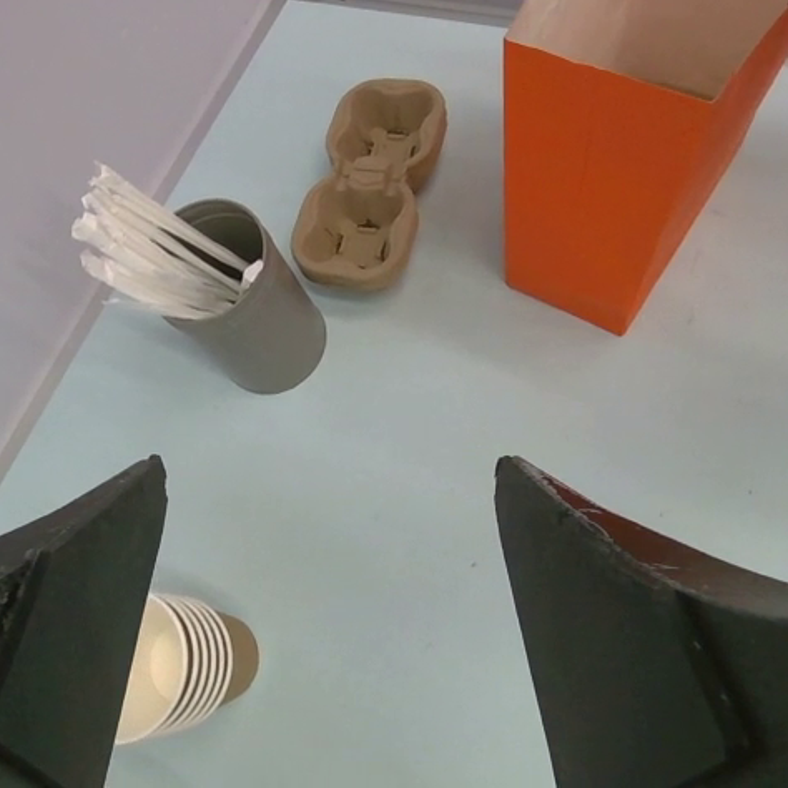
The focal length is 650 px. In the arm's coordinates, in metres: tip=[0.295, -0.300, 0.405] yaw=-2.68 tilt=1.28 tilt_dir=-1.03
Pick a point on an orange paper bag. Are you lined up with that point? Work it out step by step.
Orange paper bag: at (634, 88)
Going straight down, the gripper lands at: (471, 603)
Error right in the picture ≈ 0.119 m
Error up in the picture ≈ 0.215 m
Picture right, in the arm's axes = (cos(yaw), sin(yaw)) = (cos(-2.68), sin(-2.68)) = (-0.895, -0.445)
Picture up, in the arm's axes = (-sin(yaw), cos(yaw)) = (0.445, -0.895)
Move = error right × picture right + error up × picture up = 0.119 × (-0.895, -0.445) + 0.215 × (0.445, -0.895) = (-0.011, -0.245) m
Goal = tip + move = (0.295, -0.300) + (-0.011, -0.245) = (0.284, -0.545) m
Distance to move = √((-0.011)² + (-0.245)²) = 0.245 m
Lined up (within 0.02 m)? 0.245 ≥ 0.02, so no
